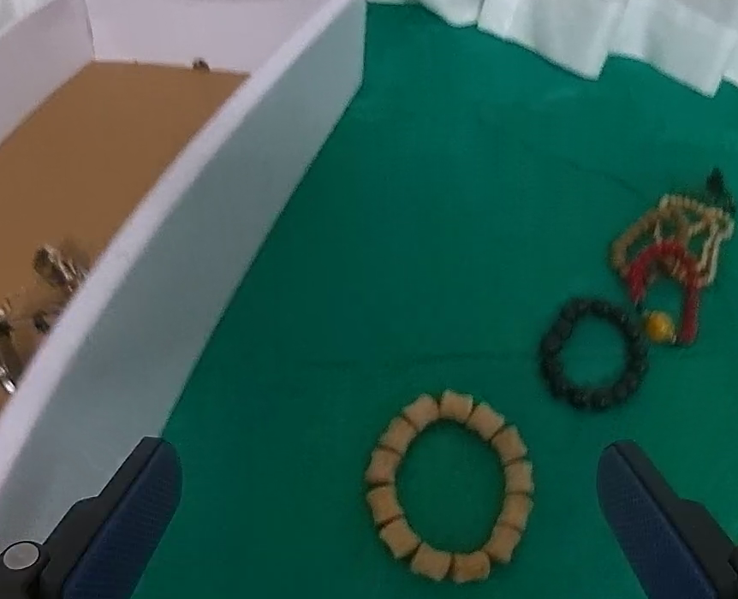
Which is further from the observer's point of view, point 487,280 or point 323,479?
point 487,280

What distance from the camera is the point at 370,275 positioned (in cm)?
32.2

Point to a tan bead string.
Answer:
[674, 222]

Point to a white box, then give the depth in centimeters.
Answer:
[185,277], 24.4 centimeters

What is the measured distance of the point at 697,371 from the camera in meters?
0.285

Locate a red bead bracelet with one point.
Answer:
(678, 277)

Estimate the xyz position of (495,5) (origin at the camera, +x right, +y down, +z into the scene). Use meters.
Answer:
(0.138, -0.327, 0.511)

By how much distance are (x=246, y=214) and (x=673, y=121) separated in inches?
16.97

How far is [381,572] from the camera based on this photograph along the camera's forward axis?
220 mm

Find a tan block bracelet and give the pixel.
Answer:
(449, 488)

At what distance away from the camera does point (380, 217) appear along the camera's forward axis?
0.352 metres

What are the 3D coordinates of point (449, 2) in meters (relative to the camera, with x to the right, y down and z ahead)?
(0.087, -0.332, 0.520)

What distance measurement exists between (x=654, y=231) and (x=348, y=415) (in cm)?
26.3

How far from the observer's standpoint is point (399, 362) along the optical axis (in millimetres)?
286

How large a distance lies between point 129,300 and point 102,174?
0.744 feet

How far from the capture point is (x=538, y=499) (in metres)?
0.241

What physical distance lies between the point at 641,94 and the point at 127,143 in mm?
506

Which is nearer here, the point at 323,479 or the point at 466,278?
the point at 323,479

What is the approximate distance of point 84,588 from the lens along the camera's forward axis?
6.4 centimetres

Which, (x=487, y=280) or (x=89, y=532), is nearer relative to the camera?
(x=89, y=532)

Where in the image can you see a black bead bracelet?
[592,356]

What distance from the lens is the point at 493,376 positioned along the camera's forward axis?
28.3 cm
